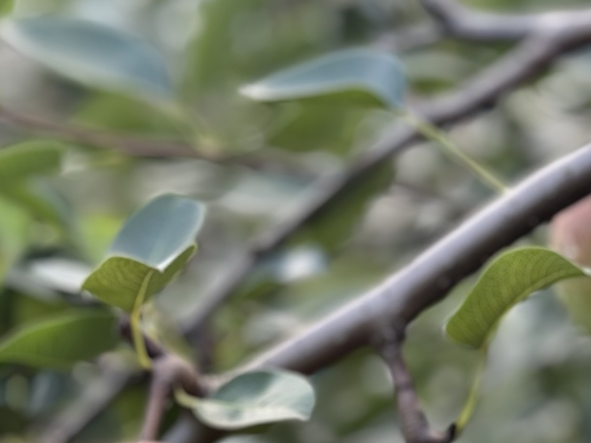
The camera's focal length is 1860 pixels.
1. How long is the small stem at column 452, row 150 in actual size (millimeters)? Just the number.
34
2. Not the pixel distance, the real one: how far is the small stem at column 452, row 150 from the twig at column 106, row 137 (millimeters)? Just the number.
164
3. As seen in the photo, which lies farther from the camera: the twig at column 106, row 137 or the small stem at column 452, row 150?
twig
